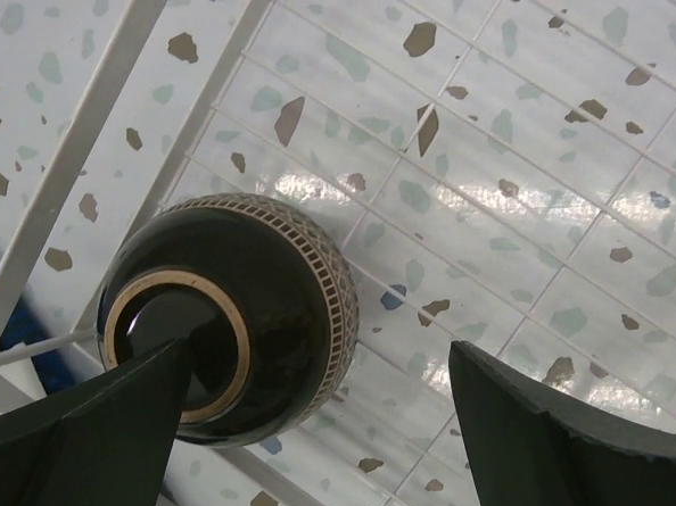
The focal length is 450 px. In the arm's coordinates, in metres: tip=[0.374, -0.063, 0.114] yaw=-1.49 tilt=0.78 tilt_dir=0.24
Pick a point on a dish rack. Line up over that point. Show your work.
Dish rack: pixel (504, 193)
Going straight down, the gripper lands at: (329, 337)
Offset right in the picture ≈ 0.078 m
Offset up in the picture ≈ 0.062 m
Picture right, in the arm's axes = (cos(yaw), sin(yaw)) = (cos(-1.49), sin(-1.49)) = (0.081, -0.997)
Picture up, in the arm's axes = (-sin(yaw), cos(yaw)) = (0.997, 0.081)
Move = offset right * picture right + offset up * picture up = 0.078 * (0.081, -0.997) + 0.062 * (0.997, 0.081) = (0.068, -0.073) m
Target = tip + move = (0.374, -0.063) + (0.068, -0.073) = (0.442, -0.136) m
Length of the move = sqrt(0.068^2 + (-0.073)^2) = 0.100 m
Already lined up (within 0.02 m)? 0.100 >= 0.02, so no
